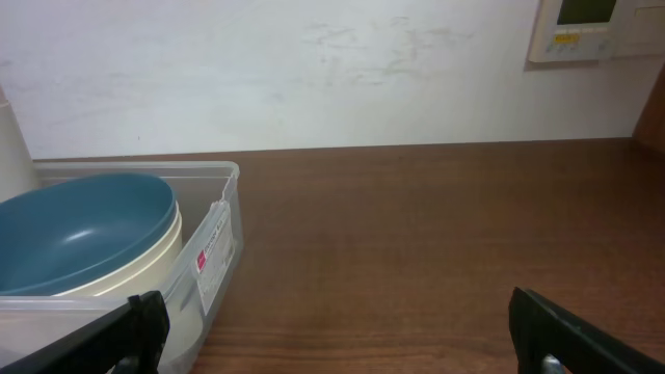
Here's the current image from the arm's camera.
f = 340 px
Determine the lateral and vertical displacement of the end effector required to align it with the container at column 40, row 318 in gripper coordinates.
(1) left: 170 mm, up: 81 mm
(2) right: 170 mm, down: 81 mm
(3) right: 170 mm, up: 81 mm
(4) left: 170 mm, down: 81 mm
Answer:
4
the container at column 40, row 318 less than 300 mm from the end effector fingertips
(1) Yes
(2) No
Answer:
1
